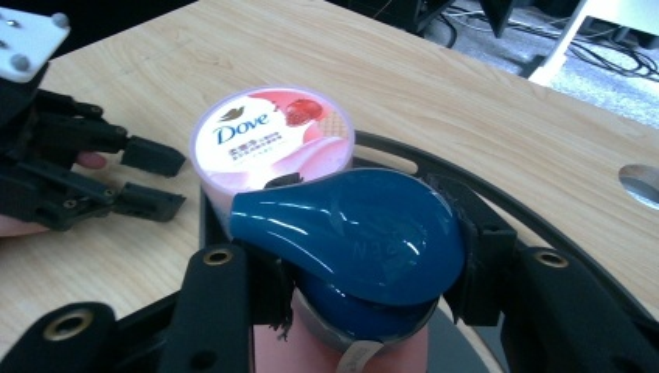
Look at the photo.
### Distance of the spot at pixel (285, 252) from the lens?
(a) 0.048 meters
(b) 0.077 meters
b

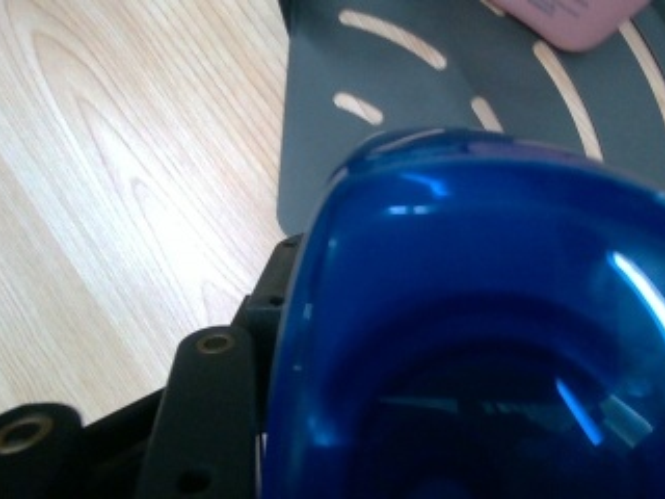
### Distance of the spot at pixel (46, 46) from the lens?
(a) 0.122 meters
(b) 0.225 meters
b

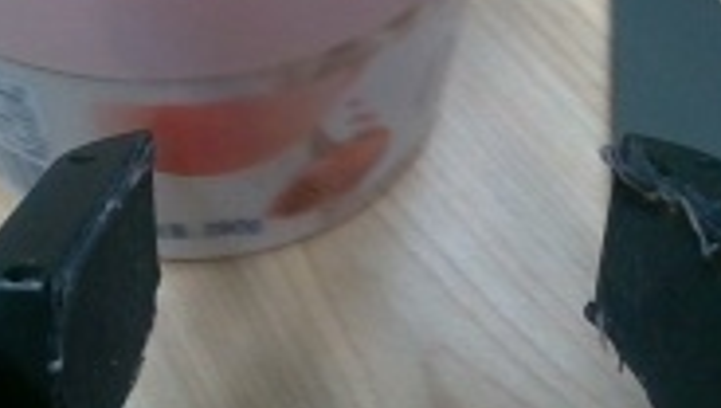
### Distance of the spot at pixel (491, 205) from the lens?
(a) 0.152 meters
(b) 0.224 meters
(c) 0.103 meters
a

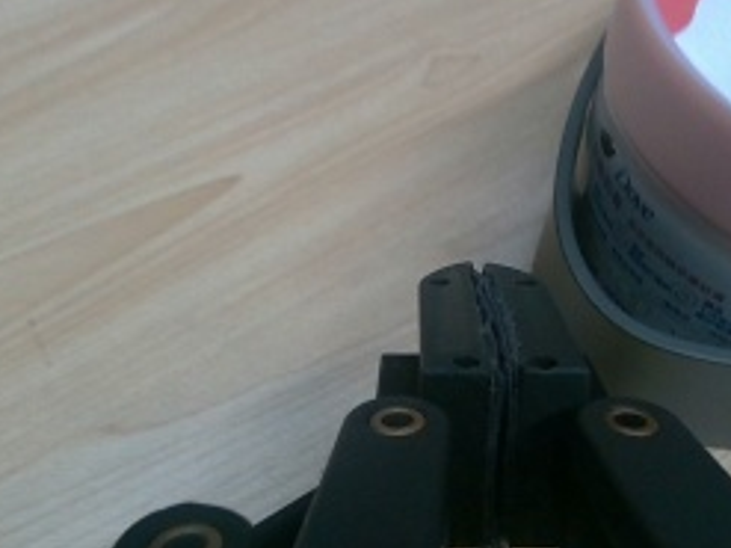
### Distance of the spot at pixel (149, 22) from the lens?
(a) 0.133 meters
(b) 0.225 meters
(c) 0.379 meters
b

